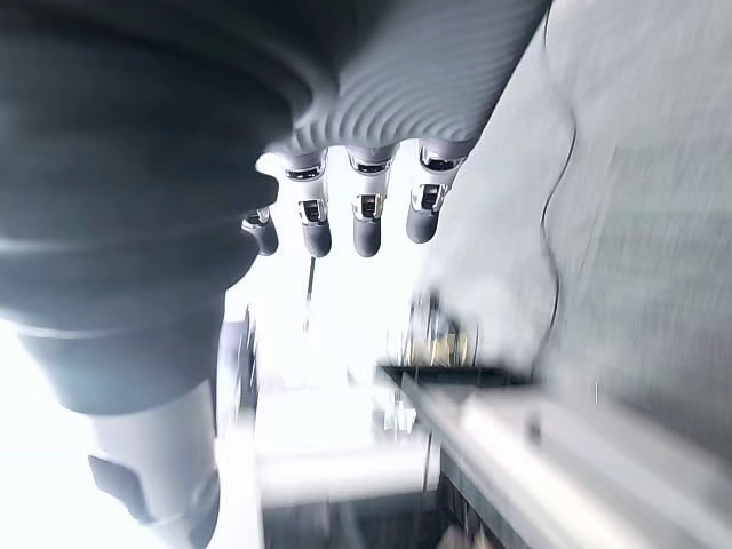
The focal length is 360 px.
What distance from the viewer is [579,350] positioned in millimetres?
796

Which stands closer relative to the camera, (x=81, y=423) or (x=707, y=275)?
(x=81, y=423)

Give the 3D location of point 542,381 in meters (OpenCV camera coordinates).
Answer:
(0.468, 0.212, 0.871)

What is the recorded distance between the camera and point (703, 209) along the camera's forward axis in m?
0.62

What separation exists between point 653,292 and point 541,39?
0.77 metres

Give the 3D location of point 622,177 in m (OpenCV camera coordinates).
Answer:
(0.570, -0.240, 0.750)

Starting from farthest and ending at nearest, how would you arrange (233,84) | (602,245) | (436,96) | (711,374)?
(602,245) → (711,374) → (436,96) → (233,84)

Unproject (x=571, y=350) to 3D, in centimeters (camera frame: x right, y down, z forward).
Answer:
(50.1, 12.9, 81.4)

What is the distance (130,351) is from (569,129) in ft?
3.56

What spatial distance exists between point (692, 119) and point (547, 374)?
0.57 m

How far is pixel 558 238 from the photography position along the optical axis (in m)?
0.88

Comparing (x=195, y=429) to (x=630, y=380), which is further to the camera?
(x=630, y=380)

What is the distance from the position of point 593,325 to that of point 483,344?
1.107 feet

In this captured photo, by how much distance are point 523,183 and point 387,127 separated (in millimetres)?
1084

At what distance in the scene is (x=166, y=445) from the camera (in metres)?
0.06

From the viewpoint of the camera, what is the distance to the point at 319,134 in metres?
0.07

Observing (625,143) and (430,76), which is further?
(625,143)

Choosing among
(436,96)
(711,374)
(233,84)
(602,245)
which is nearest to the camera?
(233,84)

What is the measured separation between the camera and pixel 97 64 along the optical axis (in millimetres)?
35

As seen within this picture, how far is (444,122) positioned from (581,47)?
1.12 meters

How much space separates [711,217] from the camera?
1.983ft

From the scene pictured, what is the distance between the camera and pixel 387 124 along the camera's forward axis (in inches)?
2.72

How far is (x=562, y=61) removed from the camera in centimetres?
92.0
